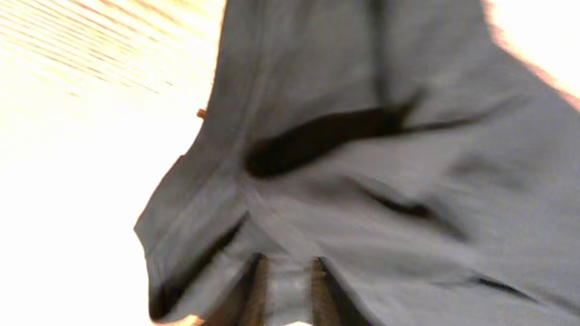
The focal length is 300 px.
<question>Am I, at my fingertips, closer than 3 inches to the fabric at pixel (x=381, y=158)?</question>
<answer>No</answer>
